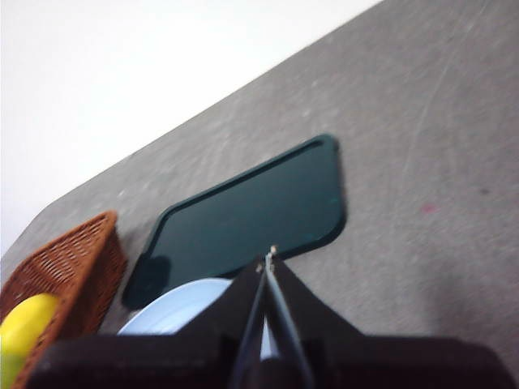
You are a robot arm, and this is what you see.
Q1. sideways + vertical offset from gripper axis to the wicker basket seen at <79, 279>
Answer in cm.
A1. 18.9 cm to the left, 14.4 cm down

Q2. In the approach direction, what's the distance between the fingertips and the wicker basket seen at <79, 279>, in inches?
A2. 8.4 in

